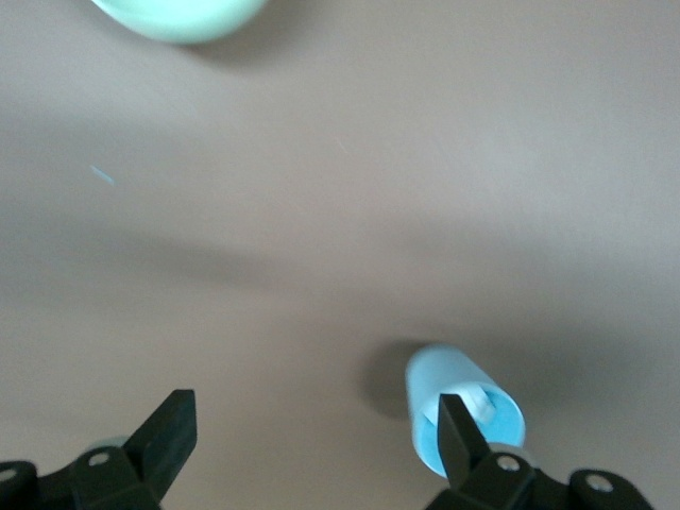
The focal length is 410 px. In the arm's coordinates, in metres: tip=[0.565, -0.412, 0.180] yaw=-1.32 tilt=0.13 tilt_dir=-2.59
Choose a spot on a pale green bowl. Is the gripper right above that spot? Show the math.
Pale green bowl: pixel (183, 21)
Where the gripper would land: (322, 290)
Gap right in the image: about -0.083 m
Gap up in the image: about 0.193 m
Image right, in the arm's axes = (cos(yaw), sin(yaw)) = (cos(-1.32), sin(-1.32)) = (0.248, -0.969)
Image up, in the arm's axes = (-sin(yaw), cos(yaw)) = (0.969, 0.248)
Move = gap right * image right + gap up * image up = -0.083 * (0.248, -0.969) + 0.193 * (0.969, 0.248) = (0.166, 0.128) m
Target = tip + move = (0.565, -0.412) + (0.166, 0.128) = (0.731, -0.284) m
Distance to move = sqrt(0.166^2 + 0.128^2) = 0.210 m
Lined up (within 0.02 m)? 0.210 >= 0.02, so no
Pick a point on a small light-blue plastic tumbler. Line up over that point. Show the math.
Small light-blue plastic tumbler: pixel (438, 369)
Where the gripper would land: (322, 290)
Gap right in the image: about 0.089 m
Gap up in the image: about -0.056 m
Image right, in the arm's axes = (cos(yaw), sin(yaw)) = (cos(-1.32), sin(-1.32)) = (0.248, -0.969)
Image up, in the arm's axes = (-sin(yaw), cos(yaw)) = (0.969, 0.248)
Move = gap right * image right + gap up * image up = 0.089 * (0.248, -0.969) + (-0.056) * (0.969, 0.248) = (-0.032, -0.100) m
Target = tip + move = (0.565, -0.412) + (-0.032, -0.100) = (0.533, -0.512) m
Distance to move = sqrt((-0.032)^2 + (-0.100)^2) = 0.105 m
Lined up before moving (within 0.02 m)? 0.105 >= 0.02, so no
